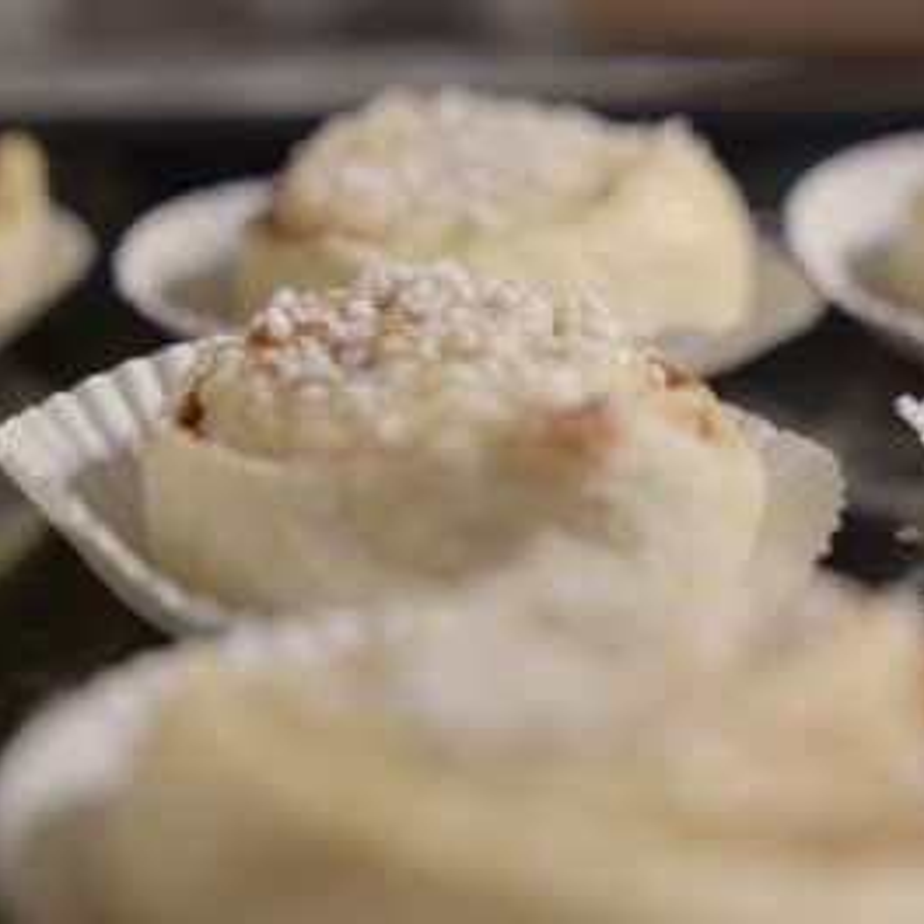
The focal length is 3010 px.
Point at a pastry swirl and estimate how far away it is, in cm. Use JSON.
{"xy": [435, 442], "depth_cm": 34.6}
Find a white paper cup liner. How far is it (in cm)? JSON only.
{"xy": [110, 484], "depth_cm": 38.8}
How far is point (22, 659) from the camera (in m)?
0.37
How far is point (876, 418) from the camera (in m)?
0.44
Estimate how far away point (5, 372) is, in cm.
46.6
